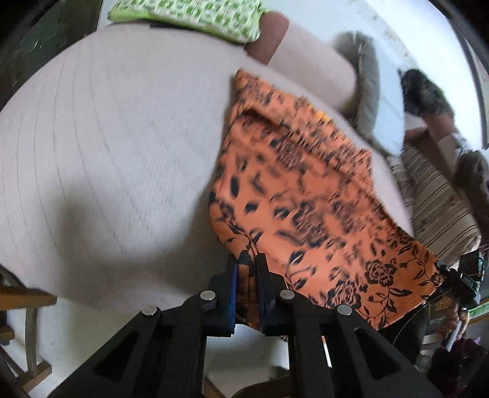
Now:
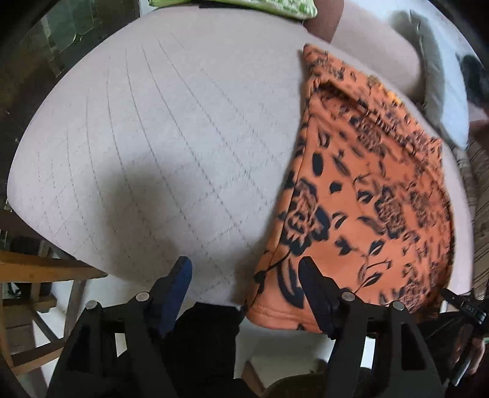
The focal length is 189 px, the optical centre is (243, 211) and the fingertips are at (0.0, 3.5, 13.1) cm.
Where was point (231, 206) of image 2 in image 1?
[156, 230]
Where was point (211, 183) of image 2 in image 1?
[138, 209]
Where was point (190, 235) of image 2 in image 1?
[123, 256]
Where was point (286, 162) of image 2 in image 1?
[204, 188]
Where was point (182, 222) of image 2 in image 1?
[116, 246]
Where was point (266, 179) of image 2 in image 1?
[186, 204]
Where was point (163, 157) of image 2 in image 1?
[97, 182]
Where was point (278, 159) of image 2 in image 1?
[197, 185]
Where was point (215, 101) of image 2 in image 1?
[144, 129]
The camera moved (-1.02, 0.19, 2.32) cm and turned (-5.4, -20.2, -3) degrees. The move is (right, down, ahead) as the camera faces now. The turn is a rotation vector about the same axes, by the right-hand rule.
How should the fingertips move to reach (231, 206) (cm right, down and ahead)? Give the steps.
Match in image 1: (156, 230)
Lens distortion: small
With the camera's turn undone = (156, 230) rotated by (5.4, 20.2, 3) degrees = (228, 209)
Disparity in x = 228 - 231 = -3 px, too small to triangulate
Estimated depth: about 15.8 cm
Right of the camera = (x - centre x) * depth / focal length = (231 - 243) * 15.8 / 189 = -1.0 cm
Down from the camera = (y - centre y) * depth / focal length = (206 - 211) * 15.8 / 189 = -0.4 cm
Offset = (right, down, depth) - fingertips = (-1.0, -0.4, 15.8) - (0.0, 3.5, 13.1) = (-1.0, -3.9, 2.7) cm
Between the fingers? no
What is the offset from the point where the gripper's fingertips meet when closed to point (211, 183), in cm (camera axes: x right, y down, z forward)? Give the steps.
Match in image 1: (138, 209)
Lens distortion: too large to triangulate
Estimated depth: about 15.9 cm
Right of the camera = (x - centre x) * depth / focal length = (211 - 243) * 15.9 / 189 = -2.7 cm
Down from the camera = (y - centre y) * depth / focal length = (183 - 211) * 15.9 / 189 = -2.4 cm
Offset = (right, down, depth) - fingertips = (-2.7, -2.4, 15.9) - (0.0, 3.5, 13.1) = (-2.7, -5.9, 2.8) cm
Between the fingers? no
